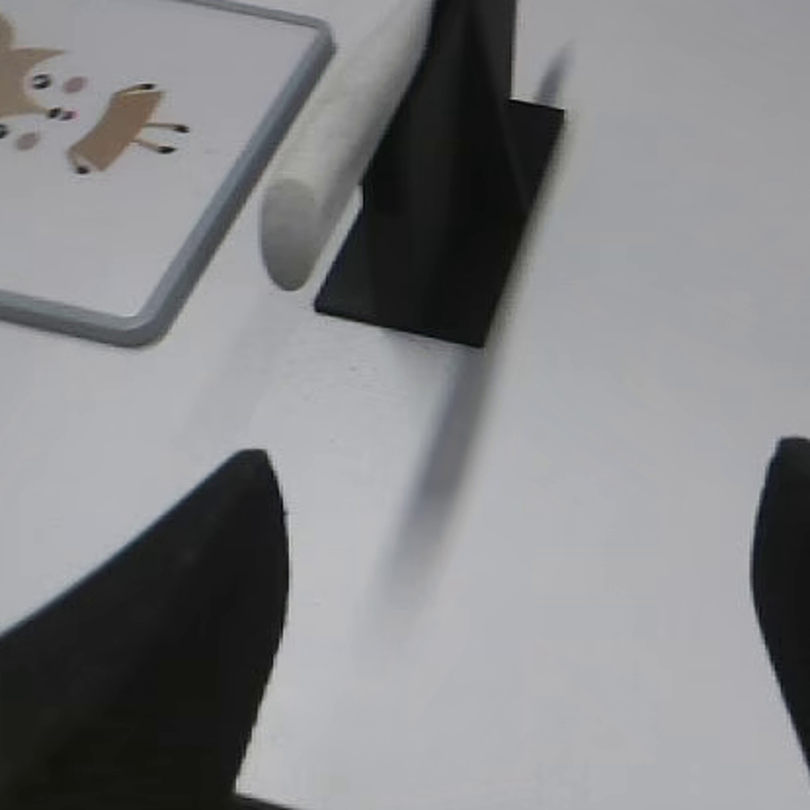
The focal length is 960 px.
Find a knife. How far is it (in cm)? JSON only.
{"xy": [342, 125], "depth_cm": 28.3}
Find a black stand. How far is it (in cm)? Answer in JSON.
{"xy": [465, 145], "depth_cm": 41.5}
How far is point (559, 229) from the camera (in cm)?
45.9
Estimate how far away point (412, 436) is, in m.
0.390
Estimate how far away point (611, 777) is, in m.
0.319
